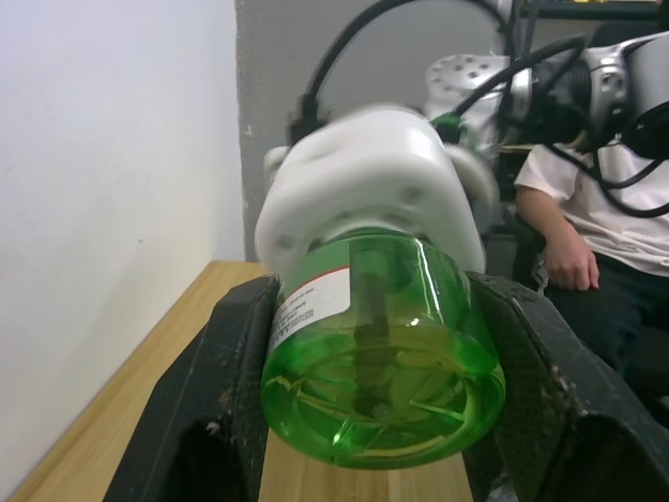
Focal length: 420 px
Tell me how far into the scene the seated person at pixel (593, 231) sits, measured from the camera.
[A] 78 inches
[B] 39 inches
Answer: B
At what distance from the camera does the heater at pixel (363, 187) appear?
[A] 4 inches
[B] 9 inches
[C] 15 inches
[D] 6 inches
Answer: A
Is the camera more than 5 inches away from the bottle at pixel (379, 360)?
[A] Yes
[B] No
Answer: B
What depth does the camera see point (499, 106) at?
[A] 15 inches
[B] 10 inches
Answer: B
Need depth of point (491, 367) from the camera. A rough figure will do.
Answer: 3 inches
